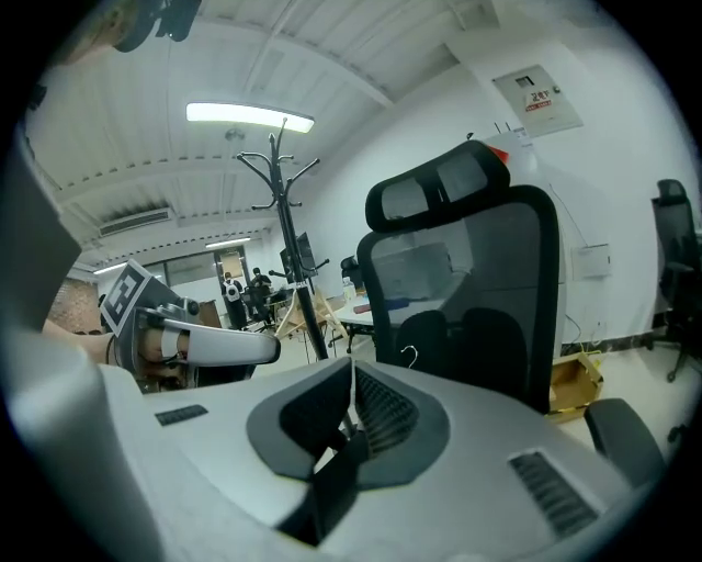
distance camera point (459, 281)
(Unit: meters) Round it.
Around 0.33 meters.
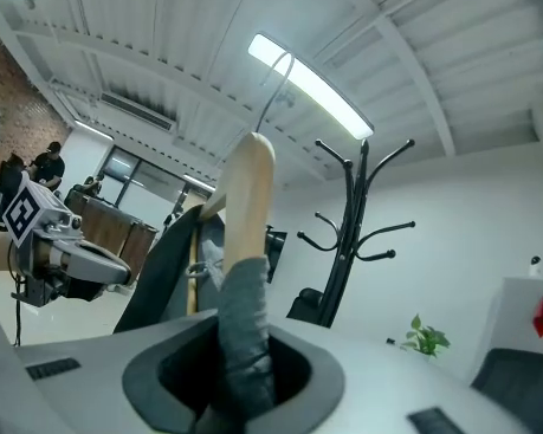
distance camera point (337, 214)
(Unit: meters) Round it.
Around 2.28 meters.
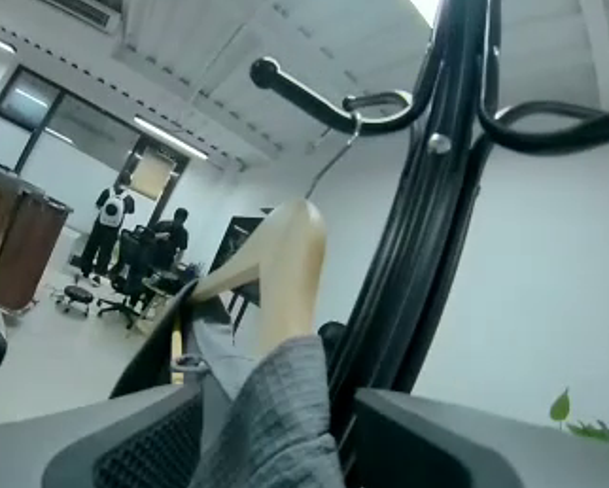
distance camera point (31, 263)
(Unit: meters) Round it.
Around 1.57 meters.
